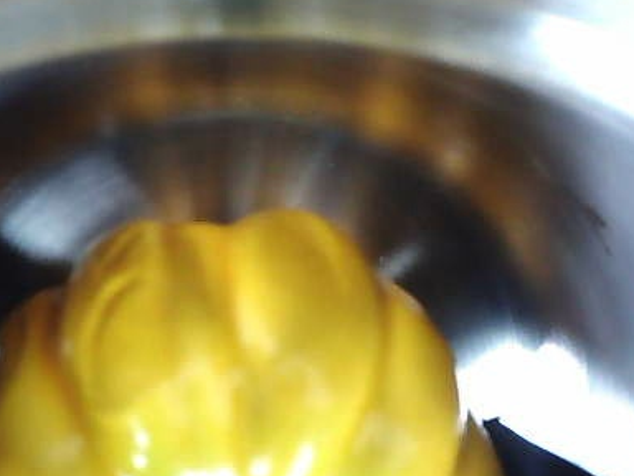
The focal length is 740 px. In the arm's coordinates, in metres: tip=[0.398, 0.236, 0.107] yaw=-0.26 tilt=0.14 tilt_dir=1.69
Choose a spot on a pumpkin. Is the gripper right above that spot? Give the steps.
Pumpkin: at (233, 435)
Going straight down, the gripper lands at: (225, 446)
Offset right in the image ≈ 0.002 m
Offset up in the image ≈ 0.020 m
Image right, in the arm's axes = (cos(yaw), sin(yaw)) = (cos(-0.26), sin(-0.26)) = (0.966, -0.257)
Image up, in the arm's axes = (-sin(yaw), cos(yaw)) = (0.257, 0.966)
Move = offset right * image right + offset up * image up = 0.002 * (0.966, -0.257) + 0.020 * (0.257, 0.966) = (0.007, 0.019) m
New position = tip + move = (0.398, 0.236) + (0.007, 0.019) = (0.405, 0.255) m
Length of the move = sqrt(0.007^2 + 0.019^2) = 0.02025 m
Lined up (within 0.02 m)? 0.02025 >= 0.02, so no
